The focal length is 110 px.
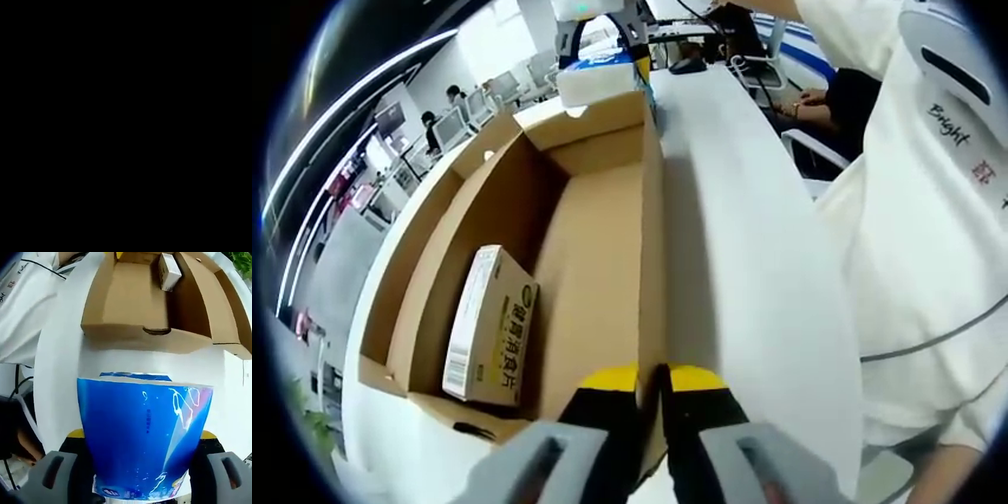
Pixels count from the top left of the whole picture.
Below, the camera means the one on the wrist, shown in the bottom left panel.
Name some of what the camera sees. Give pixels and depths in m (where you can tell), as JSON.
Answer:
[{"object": "white table", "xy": [58, 384], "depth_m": 0.187}, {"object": "open cardboard box", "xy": [134, 321]}, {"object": "blue soft pack", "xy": [145, 435], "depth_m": 0.059}]

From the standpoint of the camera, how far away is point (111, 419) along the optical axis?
0.06m

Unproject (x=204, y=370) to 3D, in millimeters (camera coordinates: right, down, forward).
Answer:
(170, -16, 196)

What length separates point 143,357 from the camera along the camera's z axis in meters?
0.19

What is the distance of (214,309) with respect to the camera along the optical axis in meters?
0.11

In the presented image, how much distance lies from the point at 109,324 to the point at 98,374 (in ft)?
0.36

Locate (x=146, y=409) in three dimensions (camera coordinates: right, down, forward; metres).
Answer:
(0.012, 0.018, 0.061)

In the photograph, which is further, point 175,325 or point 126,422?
point 175,325

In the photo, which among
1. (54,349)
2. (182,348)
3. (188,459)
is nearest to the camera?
(188,459)

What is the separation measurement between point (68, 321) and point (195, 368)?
0.28 meters

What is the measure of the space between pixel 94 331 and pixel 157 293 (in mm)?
192

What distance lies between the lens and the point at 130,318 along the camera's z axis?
186 mm

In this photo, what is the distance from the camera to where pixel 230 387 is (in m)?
0.20

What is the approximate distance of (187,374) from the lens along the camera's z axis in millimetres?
195

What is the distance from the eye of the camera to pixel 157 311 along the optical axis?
0.19 m

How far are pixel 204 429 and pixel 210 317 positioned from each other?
24.0 centimetres

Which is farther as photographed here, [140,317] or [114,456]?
[140,317]

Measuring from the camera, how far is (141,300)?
0.19m
